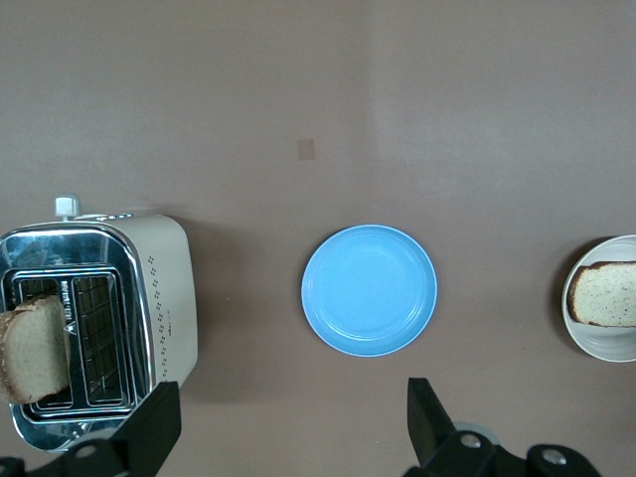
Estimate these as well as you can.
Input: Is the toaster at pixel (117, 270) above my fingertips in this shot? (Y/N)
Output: Y.
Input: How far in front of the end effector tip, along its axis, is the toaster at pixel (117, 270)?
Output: The toaster at pixel (117, 270) is 0.224 m ahead.
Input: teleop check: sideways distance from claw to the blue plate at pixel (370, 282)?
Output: About 0.083 m to the right.
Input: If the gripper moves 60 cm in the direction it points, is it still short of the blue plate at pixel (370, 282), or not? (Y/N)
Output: N.
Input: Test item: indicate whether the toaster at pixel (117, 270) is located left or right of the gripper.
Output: That's left.
